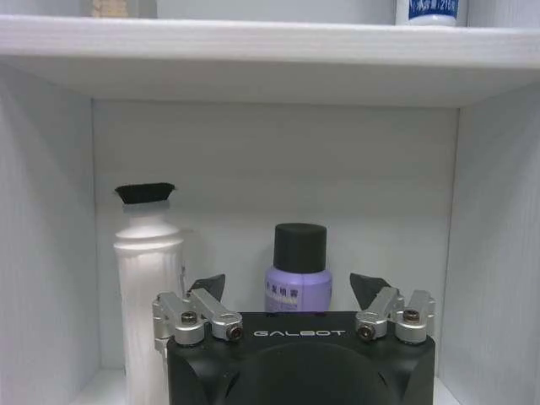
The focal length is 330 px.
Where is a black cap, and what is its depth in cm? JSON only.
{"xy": [300, 242], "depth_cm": 20.4}
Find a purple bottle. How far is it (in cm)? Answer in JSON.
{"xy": [299, 280], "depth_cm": 20.3}
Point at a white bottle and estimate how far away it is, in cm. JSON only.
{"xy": [411, 12], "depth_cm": 19.2}
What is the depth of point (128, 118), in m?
0.24
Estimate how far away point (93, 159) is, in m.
0.24
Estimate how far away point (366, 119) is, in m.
0.24
